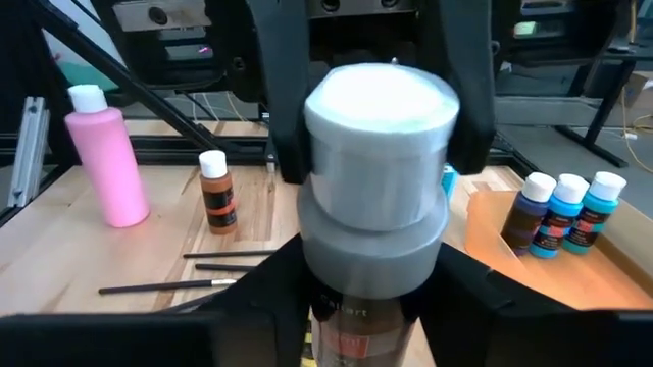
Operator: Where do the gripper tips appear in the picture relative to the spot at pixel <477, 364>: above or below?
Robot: above
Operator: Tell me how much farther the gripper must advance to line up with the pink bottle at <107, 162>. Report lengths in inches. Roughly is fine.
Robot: 10
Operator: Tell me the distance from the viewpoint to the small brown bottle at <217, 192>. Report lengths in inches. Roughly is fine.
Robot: 14
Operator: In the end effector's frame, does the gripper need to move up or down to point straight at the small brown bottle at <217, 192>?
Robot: down
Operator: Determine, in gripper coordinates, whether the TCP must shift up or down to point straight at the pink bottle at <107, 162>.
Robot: down
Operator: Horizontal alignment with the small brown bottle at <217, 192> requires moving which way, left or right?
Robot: left
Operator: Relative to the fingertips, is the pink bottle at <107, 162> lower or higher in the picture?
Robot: higher
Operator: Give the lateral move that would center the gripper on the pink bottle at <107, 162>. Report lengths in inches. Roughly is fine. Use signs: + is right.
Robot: -10
